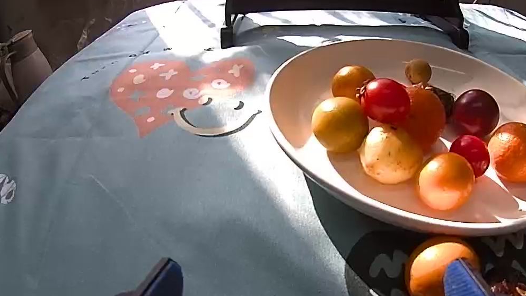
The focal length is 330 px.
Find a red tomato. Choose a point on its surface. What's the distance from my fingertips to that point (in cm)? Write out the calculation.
Where the fingertips would meet: pixel (311, 251), depth ≈ 13.1 cm
Red tomato: pixel (384, 99), depth ≈ 19.7 cm
Ahead = object depth - fingertip depth = 19.7 - 13.1 = 6.6 cm
Right of the fingertips ≈ 4.5 cm
Down from the fingertips ≈ -7.7 cm
Total distance = √(ahead² + right² + down²) = √(6.6² + 4.5² + (-7.7)²) = 11.1 cm
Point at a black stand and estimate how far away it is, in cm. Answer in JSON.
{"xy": [443, 10], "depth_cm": 45.0}
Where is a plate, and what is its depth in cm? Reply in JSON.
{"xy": [499, 207], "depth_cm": 19.1}
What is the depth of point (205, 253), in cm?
17.2
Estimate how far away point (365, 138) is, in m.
0.201
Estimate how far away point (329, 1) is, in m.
0.440
